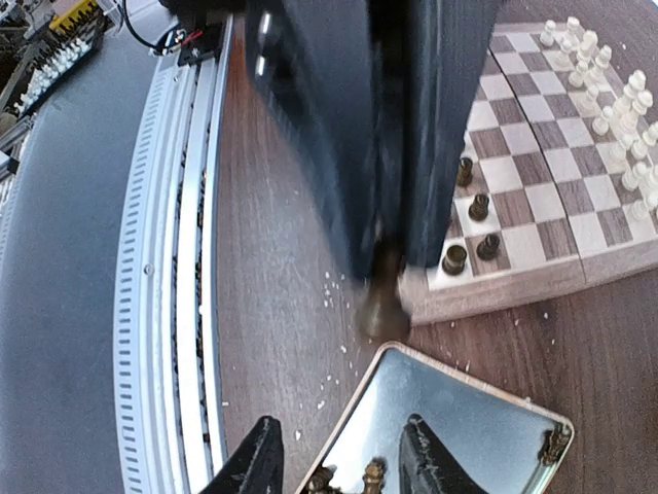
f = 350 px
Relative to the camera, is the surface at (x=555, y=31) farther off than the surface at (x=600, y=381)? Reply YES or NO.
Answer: YES
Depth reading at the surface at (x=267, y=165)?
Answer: Roughly 33.4 cm from the viewpoint.
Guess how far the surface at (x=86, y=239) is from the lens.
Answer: Its depth is about 36.1 cm.
